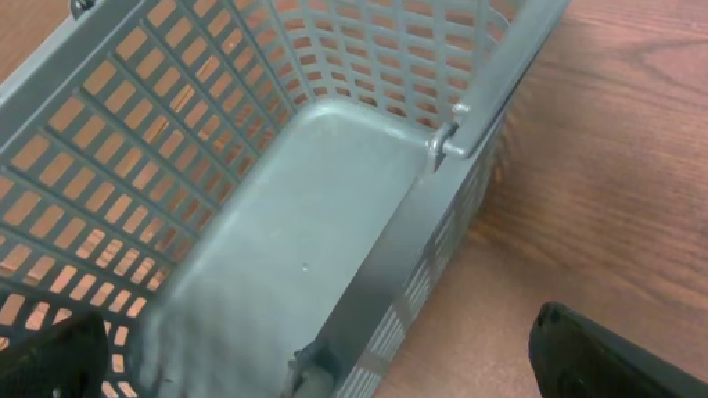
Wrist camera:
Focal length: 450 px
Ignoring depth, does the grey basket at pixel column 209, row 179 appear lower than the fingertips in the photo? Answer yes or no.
No.
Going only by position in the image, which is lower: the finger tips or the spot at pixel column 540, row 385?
The spot at pixel column 540, row 385.
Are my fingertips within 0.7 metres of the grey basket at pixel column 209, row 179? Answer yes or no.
Yes.
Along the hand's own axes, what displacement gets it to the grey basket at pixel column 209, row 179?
0.112 metres left; 0.146 metres down; 0.346 metres forward.
